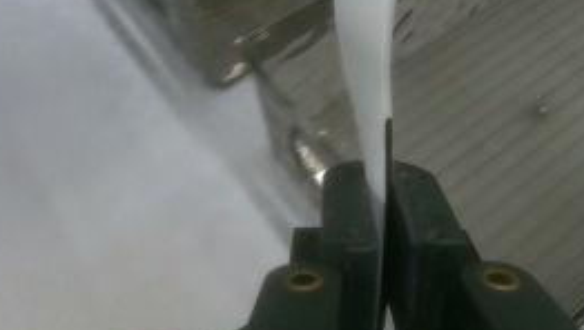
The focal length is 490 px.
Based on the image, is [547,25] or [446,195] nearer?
[446,195]

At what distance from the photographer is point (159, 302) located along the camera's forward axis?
227mm

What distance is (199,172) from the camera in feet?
0.84

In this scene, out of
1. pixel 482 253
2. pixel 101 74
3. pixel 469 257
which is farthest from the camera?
pixel 101 74

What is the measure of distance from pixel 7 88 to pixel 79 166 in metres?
0.08

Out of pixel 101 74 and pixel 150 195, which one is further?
pixel 101 74

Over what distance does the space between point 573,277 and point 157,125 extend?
22.4 centimetres

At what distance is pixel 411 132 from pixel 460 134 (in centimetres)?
2.6

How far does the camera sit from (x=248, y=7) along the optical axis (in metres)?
0.24

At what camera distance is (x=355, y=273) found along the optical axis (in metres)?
0.07

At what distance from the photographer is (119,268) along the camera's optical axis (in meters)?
0.24

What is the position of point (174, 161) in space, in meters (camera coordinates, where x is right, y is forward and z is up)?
(-0.061, 0.262, 0.002)

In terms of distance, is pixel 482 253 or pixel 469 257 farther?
pixel 482 253

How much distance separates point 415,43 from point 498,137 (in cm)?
7.2

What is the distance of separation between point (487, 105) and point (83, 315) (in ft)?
0.75

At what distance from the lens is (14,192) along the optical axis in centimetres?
26.2

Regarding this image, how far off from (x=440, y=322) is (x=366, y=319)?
12 millimetres

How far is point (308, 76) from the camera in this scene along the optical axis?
0.24m

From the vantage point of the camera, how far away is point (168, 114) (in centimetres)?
27.7

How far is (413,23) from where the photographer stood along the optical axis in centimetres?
26.0

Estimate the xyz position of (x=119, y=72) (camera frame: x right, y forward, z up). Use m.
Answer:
(-0.101, 0.295, 0.055)

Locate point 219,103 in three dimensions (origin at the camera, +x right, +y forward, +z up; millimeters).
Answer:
(-40, 278, 34)

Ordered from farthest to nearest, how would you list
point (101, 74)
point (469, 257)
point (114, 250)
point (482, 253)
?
1. point (101, 74)
2. point (114, 250)
3. point (482, 253)
4. point (469, 257)
